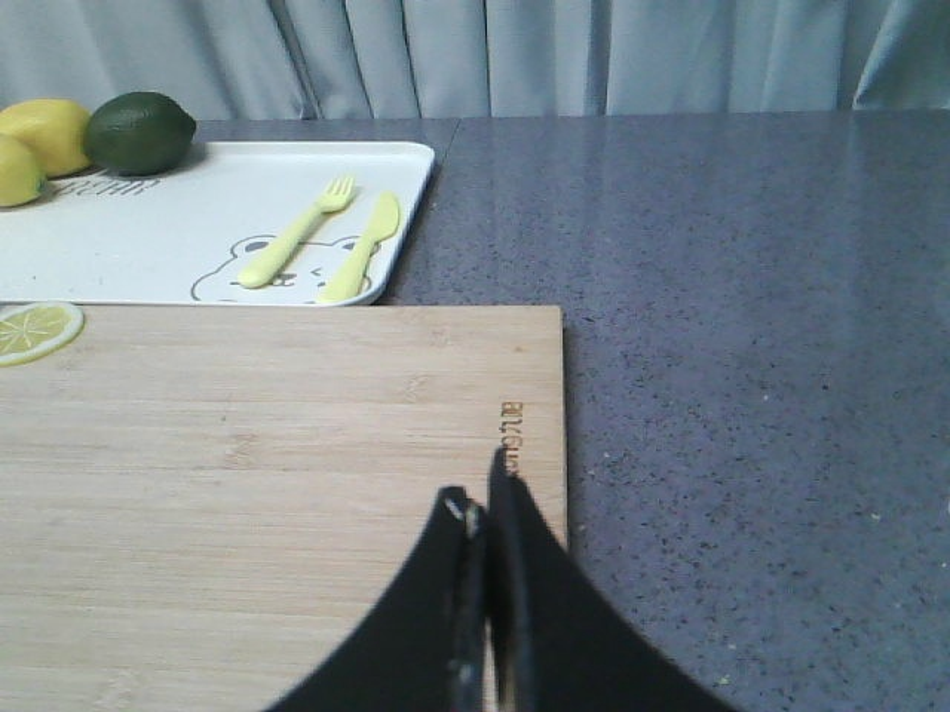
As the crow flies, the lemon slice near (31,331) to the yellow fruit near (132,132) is 9.9 inches.
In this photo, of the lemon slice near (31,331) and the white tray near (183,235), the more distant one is the white tray.
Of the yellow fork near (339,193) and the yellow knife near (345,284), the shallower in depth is the yellow knife.
